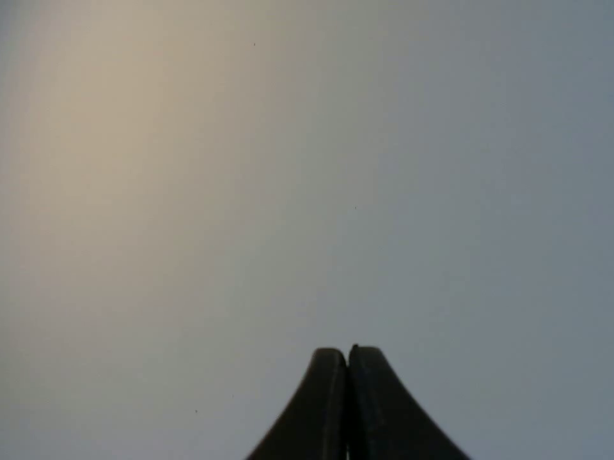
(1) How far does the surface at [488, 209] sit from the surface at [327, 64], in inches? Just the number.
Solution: 5.0
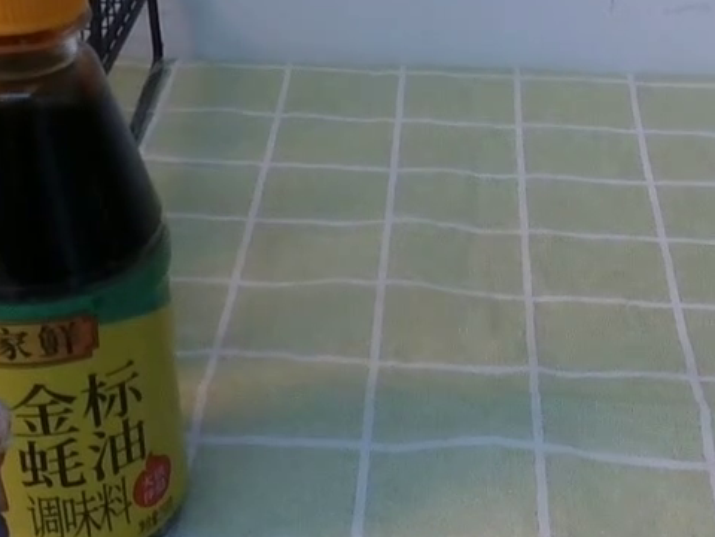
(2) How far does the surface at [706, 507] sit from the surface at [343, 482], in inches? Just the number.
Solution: 3.7
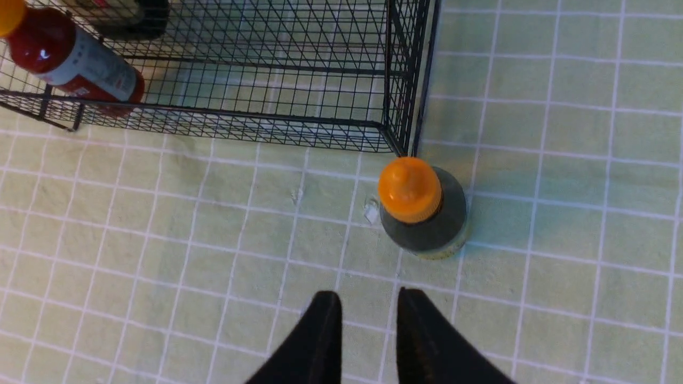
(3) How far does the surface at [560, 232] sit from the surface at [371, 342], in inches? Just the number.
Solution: 6.5
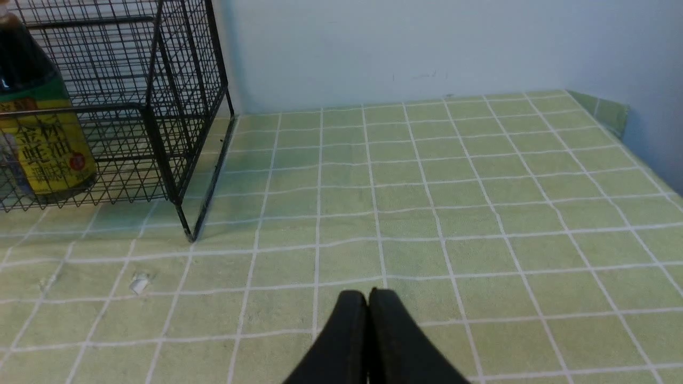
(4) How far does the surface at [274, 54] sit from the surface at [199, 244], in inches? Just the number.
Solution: 9.8
